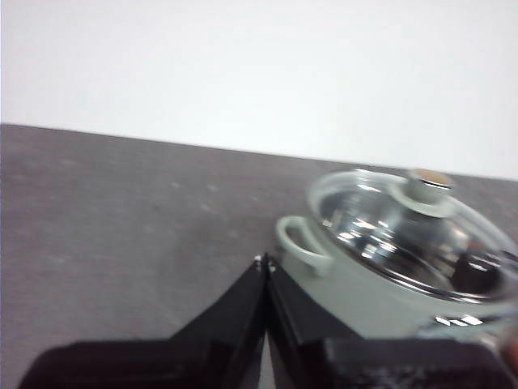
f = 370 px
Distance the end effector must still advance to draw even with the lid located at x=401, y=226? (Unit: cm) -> about 26.8 cm
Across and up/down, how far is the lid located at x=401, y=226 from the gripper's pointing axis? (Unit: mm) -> right by 157 mm, down by 110 mm
